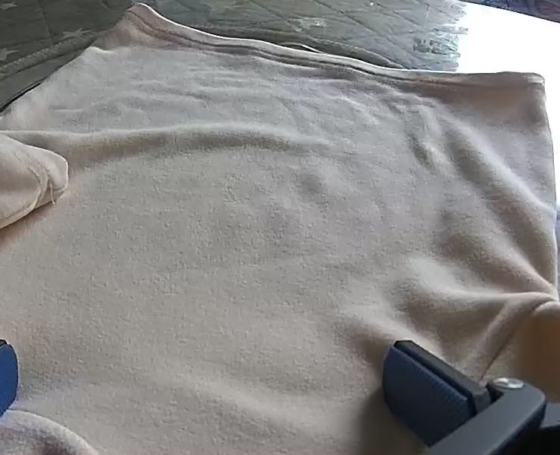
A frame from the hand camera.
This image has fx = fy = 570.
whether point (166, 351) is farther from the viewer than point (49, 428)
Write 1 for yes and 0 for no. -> 1
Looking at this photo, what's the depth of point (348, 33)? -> about 39.8 cm
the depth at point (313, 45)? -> about 37.3 cm
